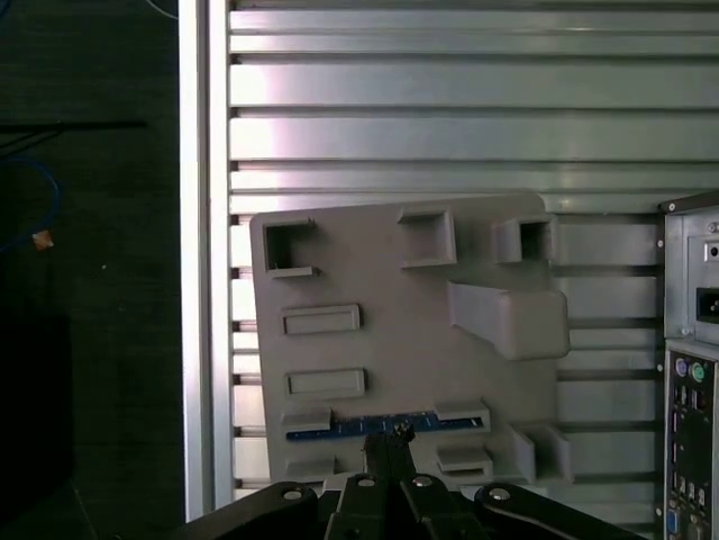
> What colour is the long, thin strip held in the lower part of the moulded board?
The long, thin strip is blue.
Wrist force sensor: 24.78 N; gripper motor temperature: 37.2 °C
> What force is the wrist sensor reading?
The wrist force sensor reads 24.78 N.
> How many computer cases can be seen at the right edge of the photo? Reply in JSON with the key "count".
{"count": 1}
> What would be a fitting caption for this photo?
A robot gripper hovers over a moulded fixture board on a slatted metal table, with a computer case at the right.
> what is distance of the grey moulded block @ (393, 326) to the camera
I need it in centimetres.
The distance from the camera to the grey moulded block @ (393, 326) comes out to 32.6 cm.
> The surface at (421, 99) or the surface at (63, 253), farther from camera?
For the surface at (421, 99) versus the surface at (63, 253), the deeper object is the surface at (63, 253).
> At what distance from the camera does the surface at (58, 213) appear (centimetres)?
The picture puts the surface at (58, 213) at a depth of 116.6 cm.
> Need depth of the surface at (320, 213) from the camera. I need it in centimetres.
From the viewpoint of this photo, the surface at (320, 213) is 32.5 cm away.
